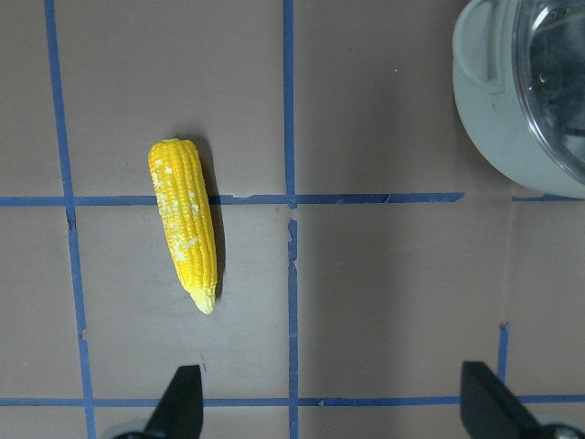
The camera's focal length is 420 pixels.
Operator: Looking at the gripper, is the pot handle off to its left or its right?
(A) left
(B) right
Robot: (B) right
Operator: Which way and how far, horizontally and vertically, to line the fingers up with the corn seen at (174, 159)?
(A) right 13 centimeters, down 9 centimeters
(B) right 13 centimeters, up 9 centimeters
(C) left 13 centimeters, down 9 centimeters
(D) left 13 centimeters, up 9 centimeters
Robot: (D) left 13 centimeters, up 9 centimeters
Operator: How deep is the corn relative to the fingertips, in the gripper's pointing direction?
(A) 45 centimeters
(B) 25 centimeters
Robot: (B) 25 centimeters
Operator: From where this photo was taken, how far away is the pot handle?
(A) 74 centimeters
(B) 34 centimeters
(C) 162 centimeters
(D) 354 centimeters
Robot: (B) 34 centimeters
